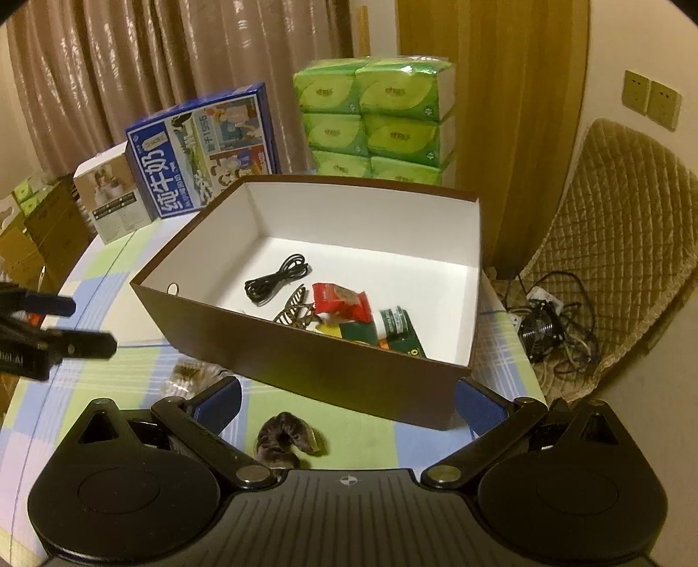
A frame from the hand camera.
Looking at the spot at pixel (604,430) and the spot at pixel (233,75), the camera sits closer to the spot at pixel (604,430).
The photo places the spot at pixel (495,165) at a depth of 28.2 inches.
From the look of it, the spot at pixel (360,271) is 17.7 inches from the camera.
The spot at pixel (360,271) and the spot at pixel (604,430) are 15.6 inches apart.
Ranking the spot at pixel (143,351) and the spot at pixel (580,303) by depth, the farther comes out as the spot at pixel (580,303).
